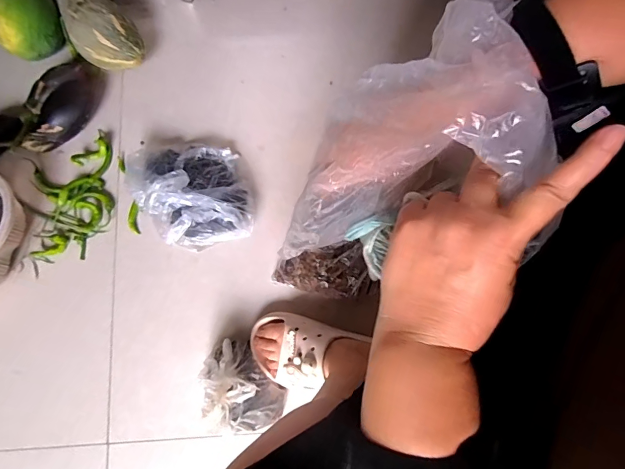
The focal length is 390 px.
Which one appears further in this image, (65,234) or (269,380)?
(65,234)

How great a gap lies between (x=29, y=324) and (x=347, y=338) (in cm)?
51.9

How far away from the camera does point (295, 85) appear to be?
28.70 inches

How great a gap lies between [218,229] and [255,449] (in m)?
0.394

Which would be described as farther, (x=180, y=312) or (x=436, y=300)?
(x=180, y=312)

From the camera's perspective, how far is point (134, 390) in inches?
24.78

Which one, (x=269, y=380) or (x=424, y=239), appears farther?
(x=269, y=380)

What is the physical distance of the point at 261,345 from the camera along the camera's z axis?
0.601 m

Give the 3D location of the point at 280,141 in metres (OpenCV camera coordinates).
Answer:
(-0.058, -0.168, 0.708)

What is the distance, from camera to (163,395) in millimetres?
625

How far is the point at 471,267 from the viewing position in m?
0.213

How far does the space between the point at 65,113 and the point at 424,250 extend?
713mm

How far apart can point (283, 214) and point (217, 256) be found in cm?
13.2

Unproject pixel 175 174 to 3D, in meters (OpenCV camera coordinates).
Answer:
(-0.218, -0.095, 0.625)

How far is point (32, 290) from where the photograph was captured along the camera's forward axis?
0.654 metres

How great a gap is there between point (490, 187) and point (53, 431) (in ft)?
2.346

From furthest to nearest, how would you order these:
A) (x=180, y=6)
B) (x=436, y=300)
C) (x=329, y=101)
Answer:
(x=180, y=6) > (x=329, y=101) > (x=436, y=300)

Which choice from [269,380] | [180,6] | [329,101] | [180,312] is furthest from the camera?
[180,6]

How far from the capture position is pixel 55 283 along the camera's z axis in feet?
2.160

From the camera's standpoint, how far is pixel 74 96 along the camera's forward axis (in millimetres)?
689

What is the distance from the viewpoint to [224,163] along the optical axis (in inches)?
26.88

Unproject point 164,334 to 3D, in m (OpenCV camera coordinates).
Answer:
(-0.244, 0.165, 0.646)

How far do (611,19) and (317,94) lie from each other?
53.5 cm
